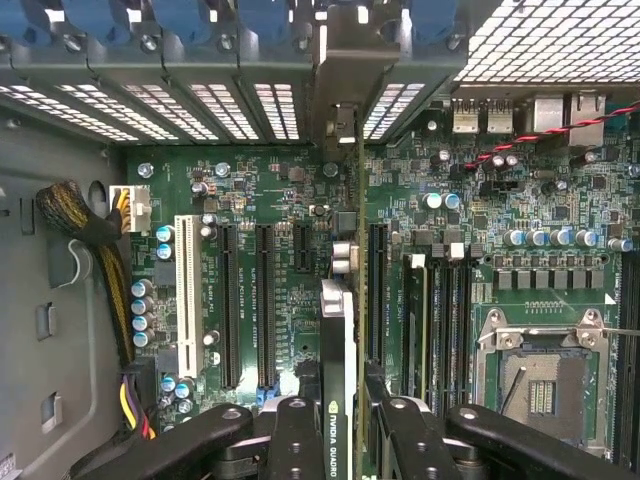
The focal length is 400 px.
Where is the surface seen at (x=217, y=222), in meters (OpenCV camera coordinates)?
(-0.056, -0.012, 0.215)

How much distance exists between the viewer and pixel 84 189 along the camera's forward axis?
0.185 metres

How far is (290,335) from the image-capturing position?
22.0 centimetres

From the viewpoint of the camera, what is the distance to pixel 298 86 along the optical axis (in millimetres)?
123

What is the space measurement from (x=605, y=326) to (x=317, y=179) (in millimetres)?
185

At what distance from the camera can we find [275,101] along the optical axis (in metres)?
0.139

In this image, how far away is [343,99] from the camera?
134 mm

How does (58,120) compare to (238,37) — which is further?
(58,120)

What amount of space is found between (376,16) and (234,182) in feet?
0.427

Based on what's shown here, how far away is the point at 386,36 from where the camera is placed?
0.103m

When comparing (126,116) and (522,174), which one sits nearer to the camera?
(126,116)

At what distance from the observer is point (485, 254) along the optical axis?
0.720 feet

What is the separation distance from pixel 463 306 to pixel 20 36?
0.704 ft

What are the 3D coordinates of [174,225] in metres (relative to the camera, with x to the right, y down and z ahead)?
(-0.079, -0.011, 0.215)

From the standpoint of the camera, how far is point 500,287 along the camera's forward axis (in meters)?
0.214

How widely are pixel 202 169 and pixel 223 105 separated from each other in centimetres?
7.7

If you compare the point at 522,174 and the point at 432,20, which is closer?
the point at 432,20

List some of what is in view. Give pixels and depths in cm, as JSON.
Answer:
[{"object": "gpu", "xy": [338, 330], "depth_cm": 13.0}, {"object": "CPU socket", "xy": [544, 370], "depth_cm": 22.1}, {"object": "green motherboard", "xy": [249, 180], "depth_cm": 21.5}]
